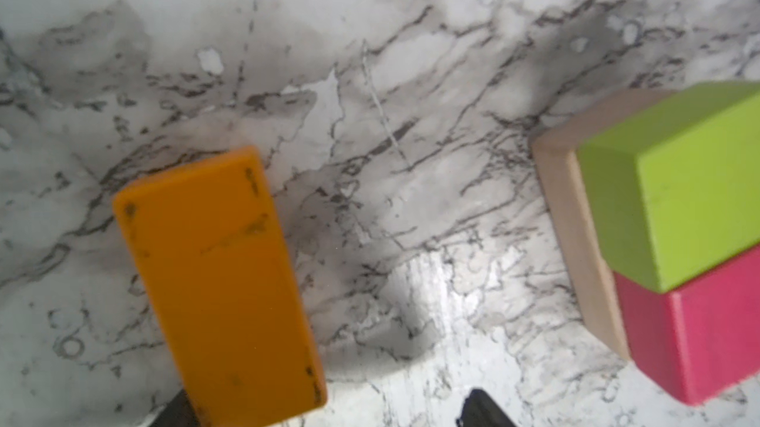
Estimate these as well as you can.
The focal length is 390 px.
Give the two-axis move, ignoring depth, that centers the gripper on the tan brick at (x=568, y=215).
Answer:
right by 2.3 in; up by 1.5 in
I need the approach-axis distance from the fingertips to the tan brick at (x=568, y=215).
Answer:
approx. 0.9 in
